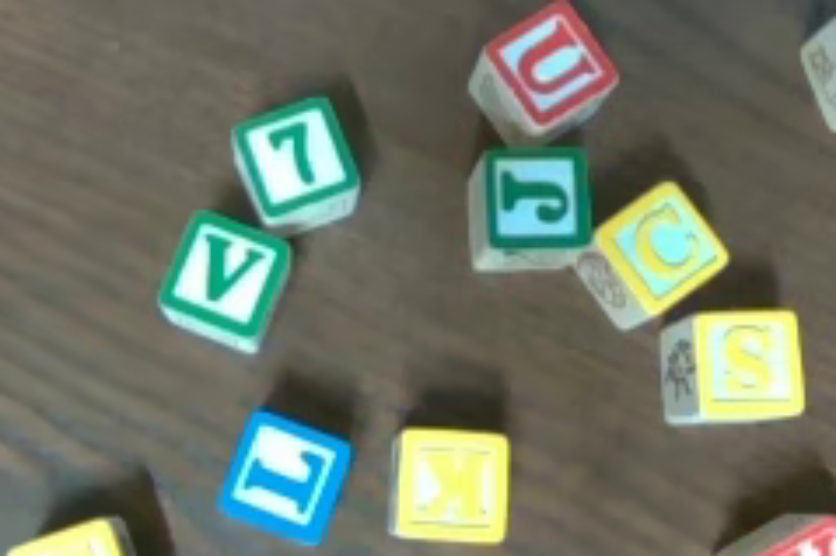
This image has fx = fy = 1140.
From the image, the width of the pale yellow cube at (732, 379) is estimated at 4 centimetres.
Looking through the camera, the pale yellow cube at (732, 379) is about 32 centimetres away.
